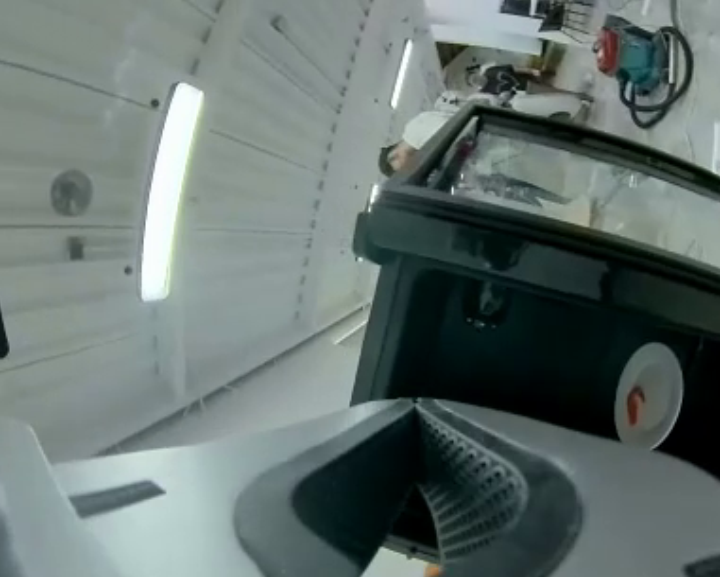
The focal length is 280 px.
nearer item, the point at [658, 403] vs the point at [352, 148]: point at [658, 403]
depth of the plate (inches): 9.4
